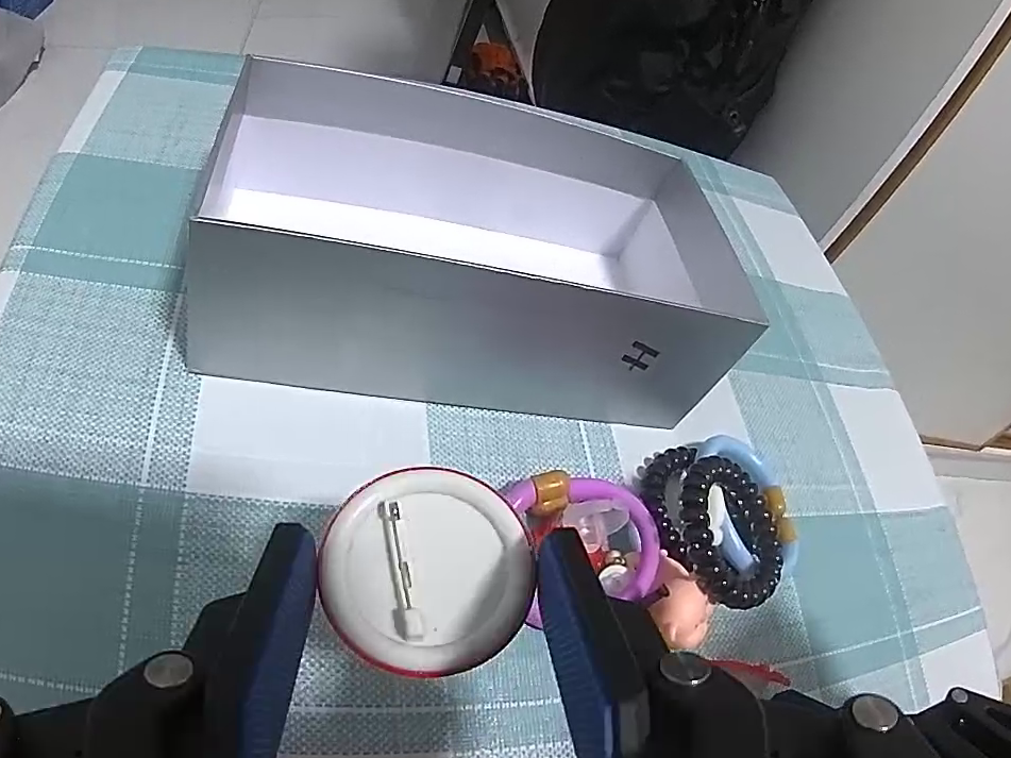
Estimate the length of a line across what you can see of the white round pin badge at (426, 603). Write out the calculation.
Real size: about 4.1 cm
Opposite edges: (426, 468), (426, 676)
Size in the image = 676 - 468 = 208 px
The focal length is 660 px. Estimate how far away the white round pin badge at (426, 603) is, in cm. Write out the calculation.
Distance from the camera = focal length * real size / size in the image = 660 * 4.1 / 208 = 13.0 cm
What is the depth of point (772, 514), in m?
0.200
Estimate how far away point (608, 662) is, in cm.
7.9
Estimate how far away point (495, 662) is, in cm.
17.1
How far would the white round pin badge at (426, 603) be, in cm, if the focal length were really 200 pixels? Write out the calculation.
Distance from the camera = focal length * real size / size in the image = 200 * 4.1 / 208 = 3.9 cm
